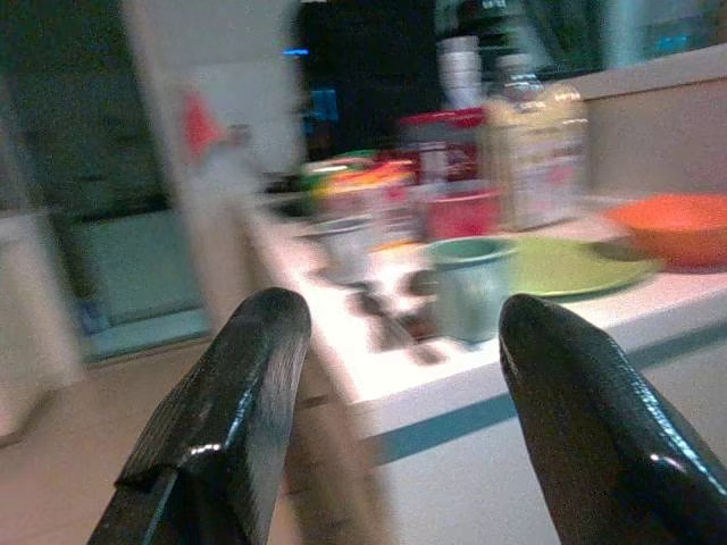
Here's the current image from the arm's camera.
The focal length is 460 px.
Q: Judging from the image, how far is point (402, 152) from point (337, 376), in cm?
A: It comes to 55.0 centimetres.
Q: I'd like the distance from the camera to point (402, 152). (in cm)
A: That's 85.1 centimetres.
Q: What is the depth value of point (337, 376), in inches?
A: The camera is 16.0 inches from point (337, 376).
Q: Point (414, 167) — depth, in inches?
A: 32.0 inches.
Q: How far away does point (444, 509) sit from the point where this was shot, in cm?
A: 41.9 centimetres.
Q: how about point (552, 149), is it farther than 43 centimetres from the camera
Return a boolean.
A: True
